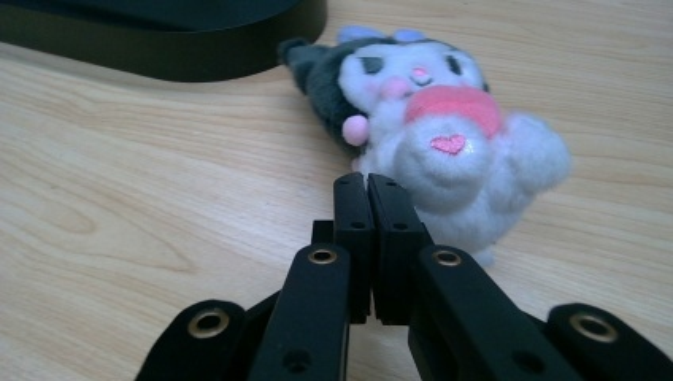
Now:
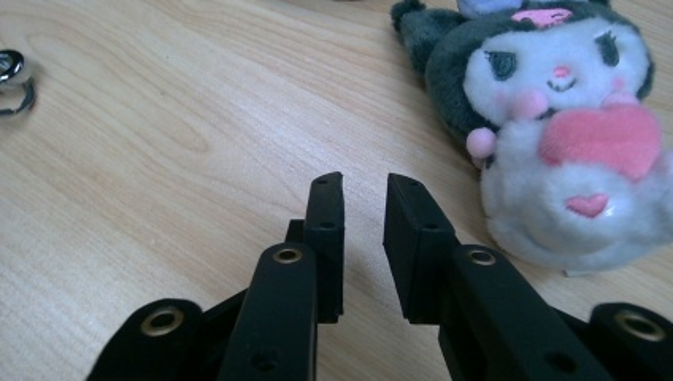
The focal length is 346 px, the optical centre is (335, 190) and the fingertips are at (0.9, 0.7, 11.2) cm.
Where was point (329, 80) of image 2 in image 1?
[215, 145]
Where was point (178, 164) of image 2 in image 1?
[62, 249]
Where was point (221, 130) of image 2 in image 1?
[109, 209]
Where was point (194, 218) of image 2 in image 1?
[74, 298]
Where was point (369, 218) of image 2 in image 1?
[255, 262]
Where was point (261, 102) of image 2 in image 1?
[149, 177]
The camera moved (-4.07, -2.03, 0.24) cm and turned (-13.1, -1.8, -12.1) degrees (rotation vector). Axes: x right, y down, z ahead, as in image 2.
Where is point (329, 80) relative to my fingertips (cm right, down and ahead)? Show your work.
In image 1: (215, 145)
Lens distortion: small
With the camera's turn undone = (215, 145) rotated by (13.1, 1.8, 12.1) degrees = (241, 37)
Shift in x = 241 - 329 = -88 px
Pixels from centre = 241 - 335 = -94 px
Depth = (focal length · move right - pixels from centre · move ahead) / shift = (346 · (-4.07) - (-94) · 0.24) / (-88) = (-1408.22 - (-22.56)) / (-88) = -1385.66 / (-88) = 15.7 cm
Right of the camera = (x - centre x) · depth / focal length = (329 - 335) · 15.7 / 346 = -0.3 cm
Down from the camera = (y - centre y) · depth / focal length = (80 - 190) · 15.7 / 346 = -5.0 cm
Offset = (right, down, depth) - fingertips = (-0.3, -5.0, 15.7) - (0.9, 0.7, 11.2) = (-1.2, -5.7, 4.5) cm
Between the fingers? no
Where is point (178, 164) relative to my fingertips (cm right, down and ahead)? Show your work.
In image 1: (62, 249)
Lens distortion: small
With the camera's turn undone = (62, 249) rotated by (13.1, 1.8, 12.1) degrees = (80, 113)
Shift in x = 80 - 178 = -98 px
Pixels from centre = 80 - 335 = -255 px
Depth = (focal length · move right - pixels from centre · move ahead) / shift = (346 · (-4.07) - (-255) · 0.24) / (-98) = (-1408.22 - (-61.2)) / (-98) = -1347.02 / (-98) = 13.7 cm
Right of the camera = (x - centre x) · depth / focal length = (178 - 335) · 13.7 / 346 = -6.2 cm
Down from the camera = (y - centre y) · depth / focal length = (164 - 190) · 13.7 / 346 = -1.0 cm
Offset = (right, down, depth) - fingertips = (-6.2, -1.0, 13.7) - (0.9, 0.7, 11.2) = (-7.1, -1.7, 2.5) cm
Between the fingers? no
